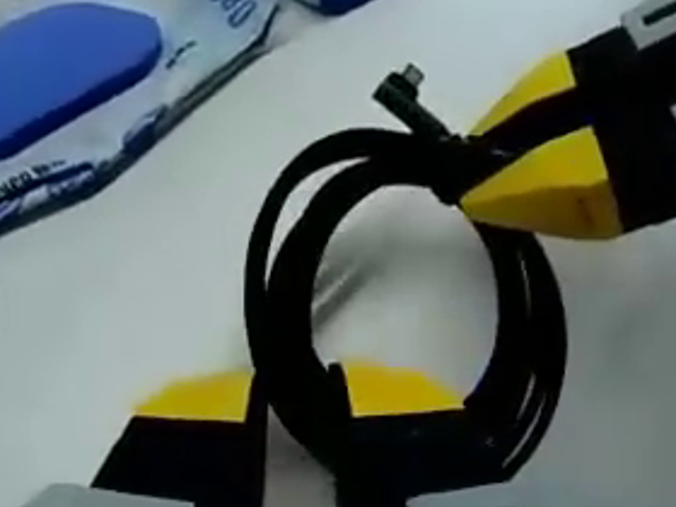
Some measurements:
camera-to-white table at (63, 377) distance: 13.9cm
the surface at (37, 121) distance to camera: 17.1cm
distance from the surface at (37, 121) to the white table at (63, 377): 10.2cm
far object the surface at (286, 479) vs the surface at (136, 35): the surface at (136, 35)
the surface at (247, 237) vs the surface at (486, 218) nearer camera: the surface at (486, 218)
viewer distance to the surface at (327, 474): 14.1cm
camera range to the surface at (165, 59): 20.5cm
